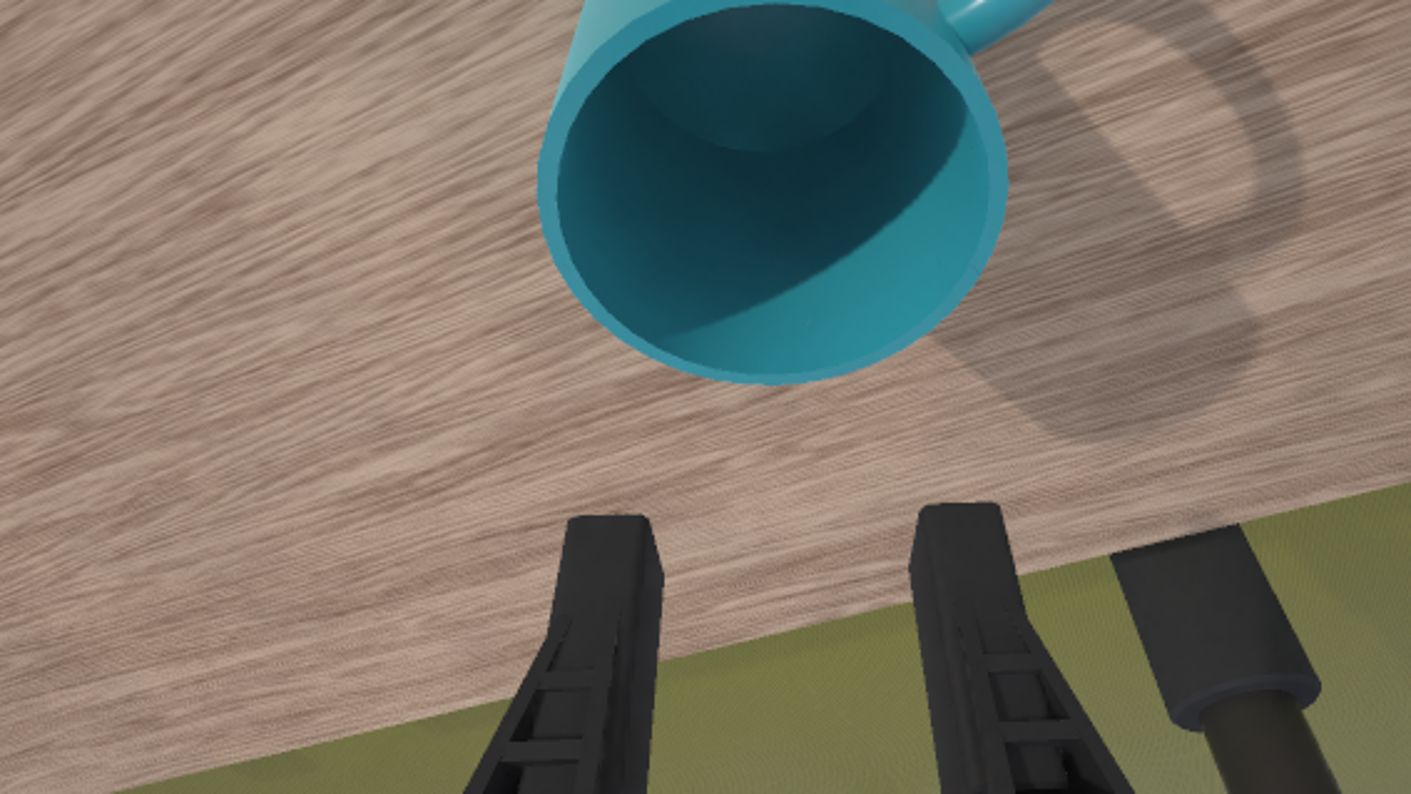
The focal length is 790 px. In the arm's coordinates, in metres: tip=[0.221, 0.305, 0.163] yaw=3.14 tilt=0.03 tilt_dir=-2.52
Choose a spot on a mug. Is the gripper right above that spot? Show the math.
Mug: pixel (802, 120)
Where the gripper would land: (759, 82)
Offset right in the picture ≈ 0.011 m
Offset up in the picture ≈ -0.011 m
Picture right, in the arm's axes = (cos(yaw), sin(yaw)) = (cos(3.14), sin(3.14)) = (-1.000, 0.002)
Picture up, in the arm's axes = (-sin(yaw), cos(yaw)) = (-0.002, -1.000)
Move = offset right * picture right + offset up * picture up = 0.011 * (-1.000, 0.002) + (-0.011) * (-0.002, -1.000) = (-0.011, 0.011) m
New position = tip + move = (0.221, 0.305) + (-0.011, 0.011) = (0.210, 0.316) m
Length of the move = sqrt((-0.011)^2 + 0.011^2) = 0.016 m
Lined up (within 0.02 m)? 0.016 < 0.02, so yes
